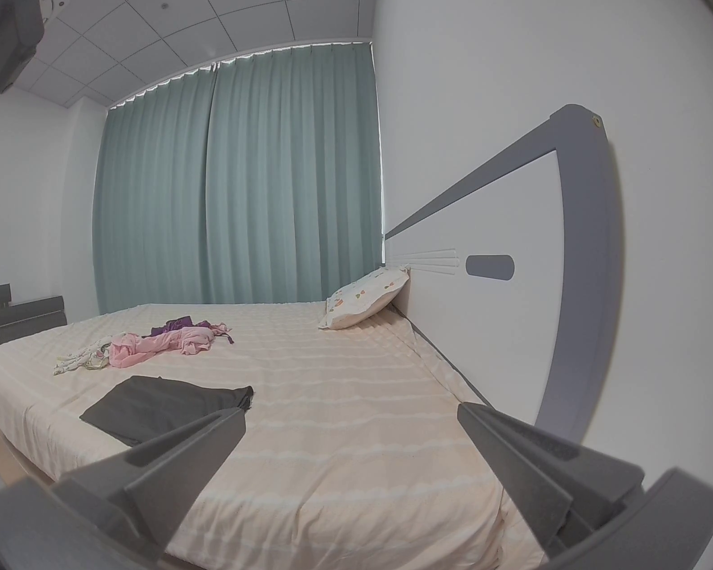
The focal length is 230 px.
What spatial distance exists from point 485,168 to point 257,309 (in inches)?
54.23

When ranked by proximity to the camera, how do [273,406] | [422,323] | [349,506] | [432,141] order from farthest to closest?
[422,323], [432,141], [273,406], [349,506]

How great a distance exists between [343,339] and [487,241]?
0.593 metres

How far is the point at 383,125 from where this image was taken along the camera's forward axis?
1.576m

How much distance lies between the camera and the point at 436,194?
2.134ft

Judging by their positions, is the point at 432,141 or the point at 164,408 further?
the point at 432,141

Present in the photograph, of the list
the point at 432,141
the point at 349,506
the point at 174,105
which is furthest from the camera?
the point at 174,105

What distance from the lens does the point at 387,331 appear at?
0.894 m

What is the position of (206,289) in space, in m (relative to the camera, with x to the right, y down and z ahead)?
(-1.360, 0.028, 1.883)

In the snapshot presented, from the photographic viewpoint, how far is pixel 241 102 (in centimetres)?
173.2

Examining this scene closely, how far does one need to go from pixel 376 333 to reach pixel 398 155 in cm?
93.2

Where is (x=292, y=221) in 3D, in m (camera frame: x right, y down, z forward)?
(-0.529, -0.531, 1.874)

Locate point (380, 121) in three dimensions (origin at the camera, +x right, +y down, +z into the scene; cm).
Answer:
(21.3, -138.3, 174.4)

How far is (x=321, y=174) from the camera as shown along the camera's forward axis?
6.111 feet

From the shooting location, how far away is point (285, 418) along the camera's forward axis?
382 millimetres

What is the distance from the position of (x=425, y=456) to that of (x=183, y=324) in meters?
0.982

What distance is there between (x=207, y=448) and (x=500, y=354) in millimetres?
408

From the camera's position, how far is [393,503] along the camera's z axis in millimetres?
211

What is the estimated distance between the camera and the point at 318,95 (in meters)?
1.777

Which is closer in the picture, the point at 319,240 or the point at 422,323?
the point at 422,323

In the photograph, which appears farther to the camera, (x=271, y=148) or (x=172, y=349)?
(x=271, y=148)

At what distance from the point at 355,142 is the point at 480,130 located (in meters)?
1.763

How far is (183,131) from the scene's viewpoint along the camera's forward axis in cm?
171.5
